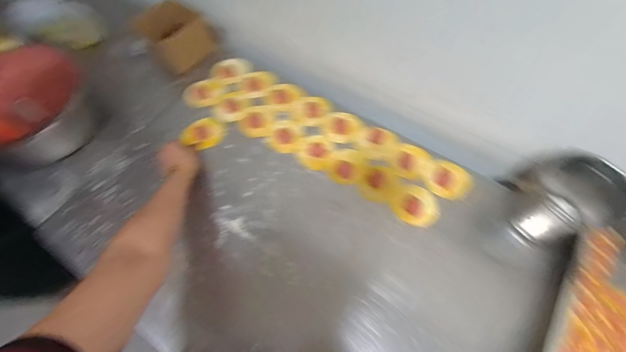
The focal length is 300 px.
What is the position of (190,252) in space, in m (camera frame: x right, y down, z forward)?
(-0.235, 0.147, 0.570)

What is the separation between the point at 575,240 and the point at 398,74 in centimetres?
77.1

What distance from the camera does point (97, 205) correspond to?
2.061 feet

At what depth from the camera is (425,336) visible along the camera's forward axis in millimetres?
500

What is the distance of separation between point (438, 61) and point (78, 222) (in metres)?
1.112

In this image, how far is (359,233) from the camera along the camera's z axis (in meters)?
0.581

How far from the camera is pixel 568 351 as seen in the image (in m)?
0.446

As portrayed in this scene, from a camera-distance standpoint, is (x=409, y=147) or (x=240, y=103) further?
(x=240, y=103)

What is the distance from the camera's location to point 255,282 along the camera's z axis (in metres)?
0.544

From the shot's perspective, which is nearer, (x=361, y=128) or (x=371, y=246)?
(x=371, y=246)

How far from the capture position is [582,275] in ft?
1.613

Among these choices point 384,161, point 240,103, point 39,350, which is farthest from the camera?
point 240,103

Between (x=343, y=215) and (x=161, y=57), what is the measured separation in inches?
29.28

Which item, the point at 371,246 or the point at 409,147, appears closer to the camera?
the point at 371,246

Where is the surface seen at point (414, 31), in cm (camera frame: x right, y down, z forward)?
(35.1, -49.8, 102.5)

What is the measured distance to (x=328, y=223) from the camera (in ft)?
1.955

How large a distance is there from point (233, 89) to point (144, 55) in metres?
0.329

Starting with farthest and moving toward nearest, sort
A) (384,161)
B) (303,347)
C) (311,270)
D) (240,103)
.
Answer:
(240,103)
(384,161)
(311,270)
(303,347)

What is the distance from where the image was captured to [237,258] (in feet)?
1.864

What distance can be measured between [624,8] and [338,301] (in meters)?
0.818

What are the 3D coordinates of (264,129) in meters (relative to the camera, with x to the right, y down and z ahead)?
(-0.114, -0.108, 0.695)

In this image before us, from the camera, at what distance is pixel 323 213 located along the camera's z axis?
1.979 feet

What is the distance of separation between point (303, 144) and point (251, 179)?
0.138m
